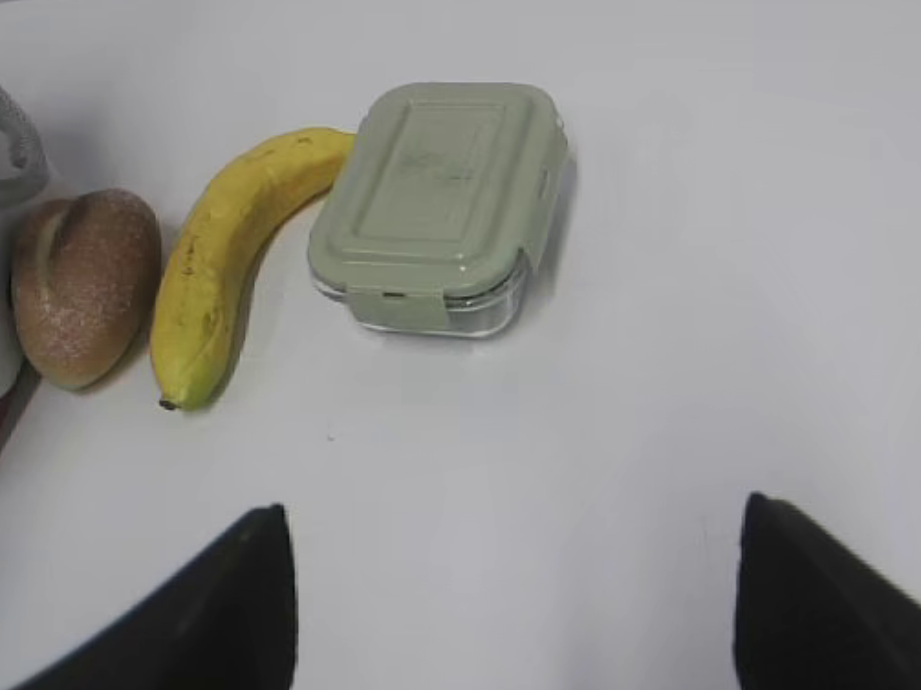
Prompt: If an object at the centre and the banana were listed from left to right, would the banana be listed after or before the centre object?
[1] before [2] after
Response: [1] before

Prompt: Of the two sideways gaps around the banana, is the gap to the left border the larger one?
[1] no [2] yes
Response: [1] no

